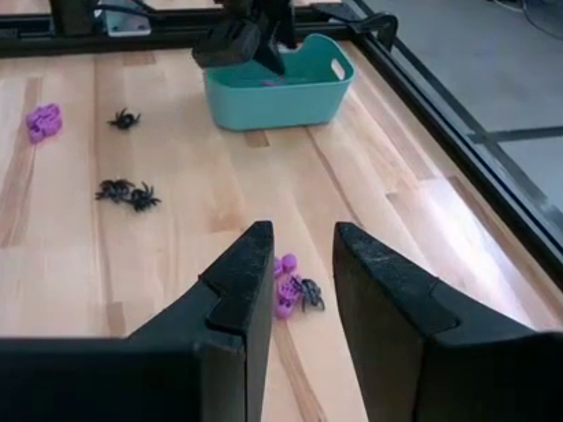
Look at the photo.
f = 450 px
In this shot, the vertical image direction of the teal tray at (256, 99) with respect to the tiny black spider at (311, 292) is up.
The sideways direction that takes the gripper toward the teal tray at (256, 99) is left.
